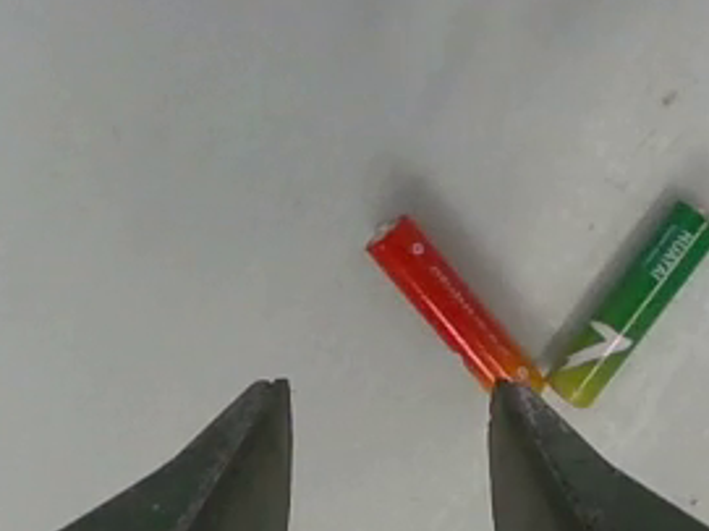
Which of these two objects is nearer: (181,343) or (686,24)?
(686,24)

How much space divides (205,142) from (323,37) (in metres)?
0.029

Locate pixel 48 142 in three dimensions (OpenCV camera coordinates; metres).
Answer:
(-0.058, -0.023, 0.196)

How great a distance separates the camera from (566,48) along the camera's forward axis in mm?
185

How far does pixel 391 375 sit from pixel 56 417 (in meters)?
0.069

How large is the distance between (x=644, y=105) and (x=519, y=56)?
2.5cm

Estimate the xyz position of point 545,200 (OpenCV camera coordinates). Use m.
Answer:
(0.036, -0.012, 0.191)

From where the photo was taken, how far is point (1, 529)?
0.708 ft

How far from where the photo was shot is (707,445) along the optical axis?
0.200 meters

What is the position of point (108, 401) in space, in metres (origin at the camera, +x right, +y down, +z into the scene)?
(-0.049, 0.027, 0.207)

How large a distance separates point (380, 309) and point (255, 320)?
2.5 centimetres

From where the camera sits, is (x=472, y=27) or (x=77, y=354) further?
(x=77, y=354)

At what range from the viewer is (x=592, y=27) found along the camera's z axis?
0.184 m

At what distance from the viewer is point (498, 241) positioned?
0.635ft

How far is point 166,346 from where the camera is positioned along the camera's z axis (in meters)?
0.203

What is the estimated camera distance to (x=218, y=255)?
19.8 centimetres

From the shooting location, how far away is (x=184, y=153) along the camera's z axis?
19.4 centimetres

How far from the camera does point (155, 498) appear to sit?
10.1 cm

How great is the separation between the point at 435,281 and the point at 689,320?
50 millimetres

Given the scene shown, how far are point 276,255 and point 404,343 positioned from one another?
3.0 centimetres

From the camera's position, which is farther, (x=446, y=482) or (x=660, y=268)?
(x=446, y=482)
